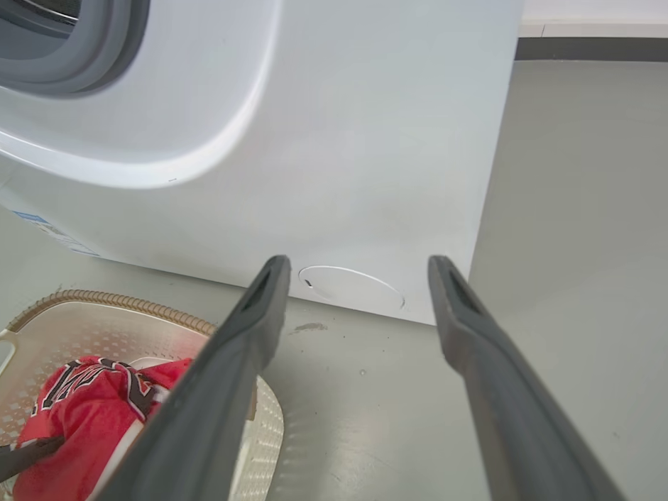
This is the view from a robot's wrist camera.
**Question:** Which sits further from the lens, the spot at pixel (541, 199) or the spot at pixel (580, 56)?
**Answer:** spot at pixel (580, 56)

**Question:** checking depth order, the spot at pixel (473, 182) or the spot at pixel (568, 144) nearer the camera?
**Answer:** spot at pixel (473, 182)

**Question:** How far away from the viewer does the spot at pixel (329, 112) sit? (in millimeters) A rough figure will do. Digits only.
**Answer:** 175

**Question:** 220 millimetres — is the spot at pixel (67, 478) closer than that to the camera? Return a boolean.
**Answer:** False

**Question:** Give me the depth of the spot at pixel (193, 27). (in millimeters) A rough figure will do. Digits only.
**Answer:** 182

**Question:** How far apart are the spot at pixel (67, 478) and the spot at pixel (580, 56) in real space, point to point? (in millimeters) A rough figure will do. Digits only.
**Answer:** 965

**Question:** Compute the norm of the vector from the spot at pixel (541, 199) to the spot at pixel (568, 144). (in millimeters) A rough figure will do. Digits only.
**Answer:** 125

